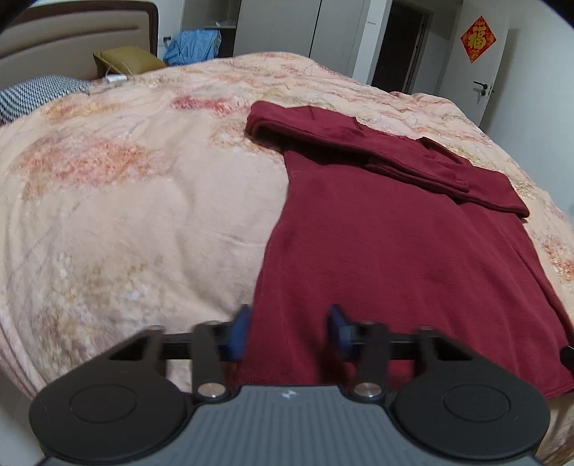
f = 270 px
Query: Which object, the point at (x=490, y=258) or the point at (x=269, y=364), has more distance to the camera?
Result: point at (x=490, y=258)
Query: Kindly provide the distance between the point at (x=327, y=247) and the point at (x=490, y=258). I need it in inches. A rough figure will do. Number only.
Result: 7
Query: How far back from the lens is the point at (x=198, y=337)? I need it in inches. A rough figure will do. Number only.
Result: 3
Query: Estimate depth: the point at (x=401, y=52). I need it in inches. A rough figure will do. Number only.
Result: 118
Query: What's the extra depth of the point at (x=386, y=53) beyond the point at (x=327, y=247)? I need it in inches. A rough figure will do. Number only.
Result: 112
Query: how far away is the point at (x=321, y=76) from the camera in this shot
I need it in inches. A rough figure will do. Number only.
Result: 49
